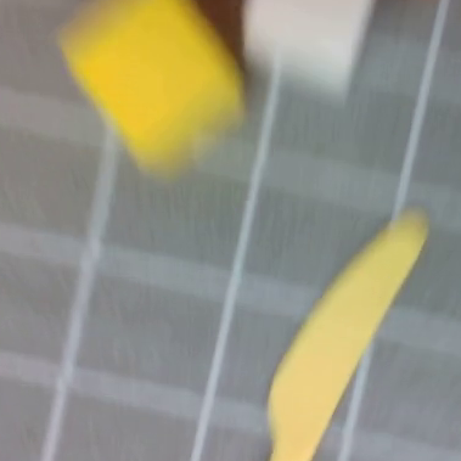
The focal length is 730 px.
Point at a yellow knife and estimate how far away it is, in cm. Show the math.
Pixel: (311, 377)
Edge pixels: (299, 332), (356, 362)
Size in the image = √((356 − 299)² + (362 − 332)²) = 64 px
True size ≈ 2.3 cm
Distance from the camera = focal length × true size / size in the image = 730 × 2.3 / 64 = 26.2 cm
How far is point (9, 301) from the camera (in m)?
0.25
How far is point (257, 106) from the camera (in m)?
0.26
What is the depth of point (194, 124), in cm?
23.4
